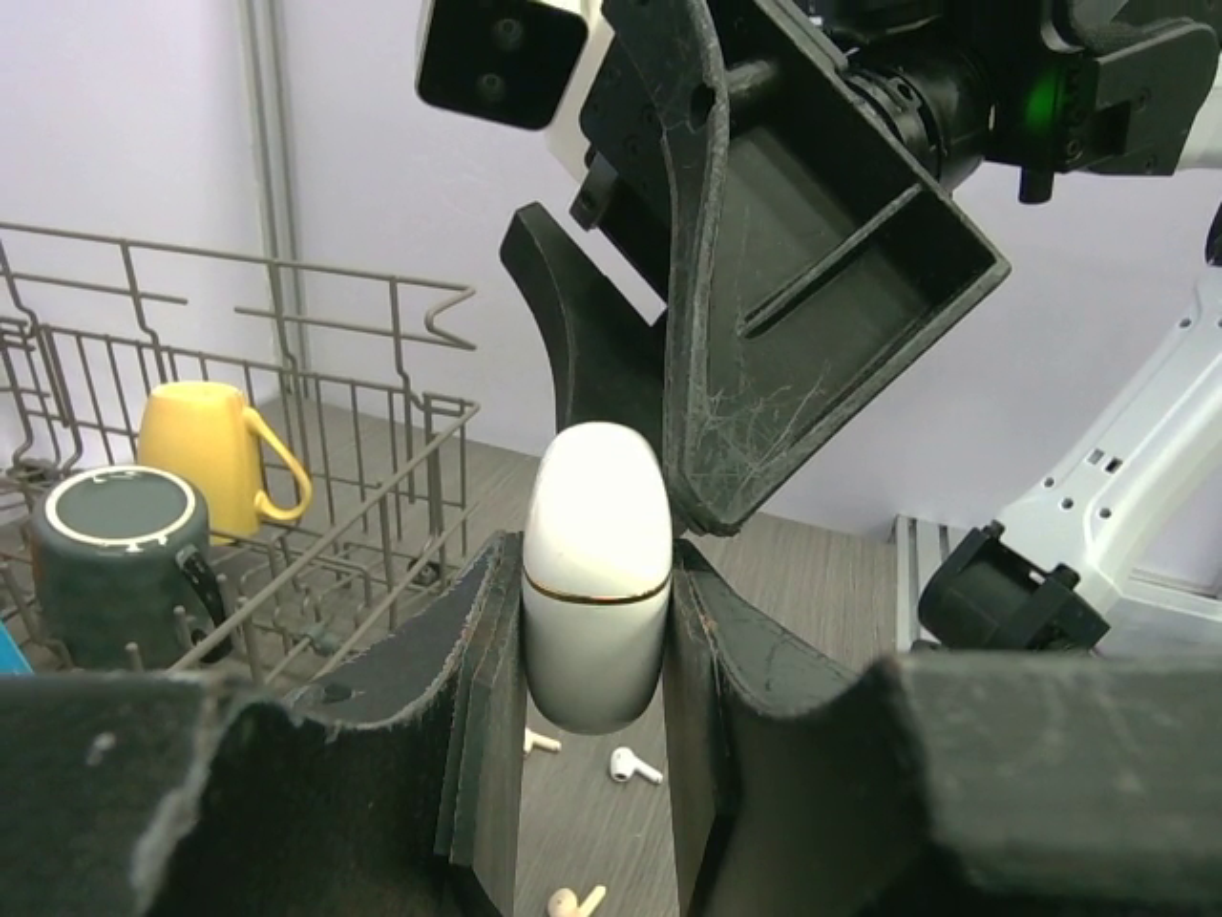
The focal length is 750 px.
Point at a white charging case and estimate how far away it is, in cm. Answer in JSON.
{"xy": [596, 543], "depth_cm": 10.7}
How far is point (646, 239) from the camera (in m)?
0.23
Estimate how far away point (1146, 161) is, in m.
0.25
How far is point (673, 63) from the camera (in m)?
0.15
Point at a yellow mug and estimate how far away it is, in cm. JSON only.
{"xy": [201, 430], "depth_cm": 50.0}
